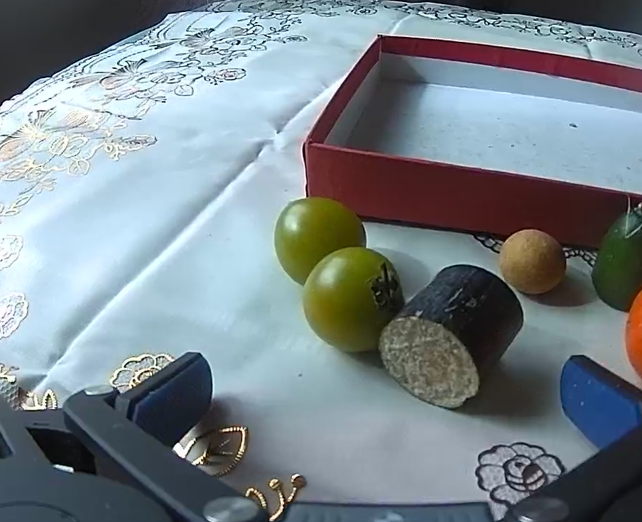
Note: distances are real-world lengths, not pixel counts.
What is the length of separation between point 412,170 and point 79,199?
175mm

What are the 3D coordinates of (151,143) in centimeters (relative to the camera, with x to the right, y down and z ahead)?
(-10.5, -7.0, 30.9)

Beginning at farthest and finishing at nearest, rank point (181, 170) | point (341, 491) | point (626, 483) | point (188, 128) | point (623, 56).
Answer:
point (623, 56), point (188, 128), point (181, 170), point (341, 491), point (626, 483)

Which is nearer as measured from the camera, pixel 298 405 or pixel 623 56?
pixel 298 405

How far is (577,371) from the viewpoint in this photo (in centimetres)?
12.3

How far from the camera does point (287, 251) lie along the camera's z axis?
0.640 feet

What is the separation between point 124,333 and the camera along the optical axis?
187 millimetres

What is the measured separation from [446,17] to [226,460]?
54.5cm

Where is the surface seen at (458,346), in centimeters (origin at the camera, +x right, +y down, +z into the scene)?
(3.7, 2.4, 14.1)

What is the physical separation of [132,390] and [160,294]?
9.6cm

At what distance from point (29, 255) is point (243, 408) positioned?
14.1 cm

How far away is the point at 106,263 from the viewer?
22.0 cm

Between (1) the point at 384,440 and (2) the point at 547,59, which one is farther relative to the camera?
(2) the point at 547,59

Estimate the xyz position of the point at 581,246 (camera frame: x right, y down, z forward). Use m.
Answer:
(0.115, -0.005, 0.216)

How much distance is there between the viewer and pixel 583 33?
20.56 inches

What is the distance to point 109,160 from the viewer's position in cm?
29.8

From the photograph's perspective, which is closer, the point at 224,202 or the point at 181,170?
the point at 224,202

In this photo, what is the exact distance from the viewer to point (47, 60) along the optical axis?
72.4 cm

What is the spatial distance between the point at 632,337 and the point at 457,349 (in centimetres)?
6.5

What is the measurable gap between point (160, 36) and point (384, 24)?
24.7 centimetres

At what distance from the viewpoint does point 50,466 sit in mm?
70

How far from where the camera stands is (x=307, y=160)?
0.23m

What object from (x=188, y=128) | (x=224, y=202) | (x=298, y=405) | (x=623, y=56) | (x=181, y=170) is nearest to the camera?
(x=298, y=405)
